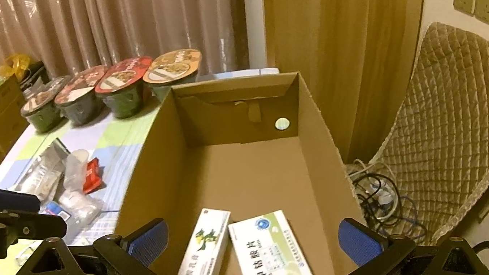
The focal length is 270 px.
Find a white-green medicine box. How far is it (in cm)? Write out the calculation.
Position in the image: (273, 252)
Edges: (238, 263), (298, 244)
Apparent span = √((298 - 238)² + (263 - 244)²) = 63 px
Physical span ≈ 6.9 cm
Distance from the camera = focal length × physical span / apparent span = 270 × 6.9 / 63 = 29.6 cm
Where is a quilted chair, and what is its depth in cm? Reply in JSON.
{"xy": [461, 130], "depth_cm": 47.9}
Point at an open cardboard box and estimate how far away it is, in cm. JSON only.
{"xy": [143, 180], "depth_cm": 27.6}
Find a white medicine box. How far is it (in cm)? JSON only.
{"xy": [205, 249], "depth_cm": 29.1}
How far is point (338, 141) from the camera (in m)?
0.90
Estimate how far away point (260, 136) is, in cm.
46.5
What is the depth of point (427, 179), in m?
0.61
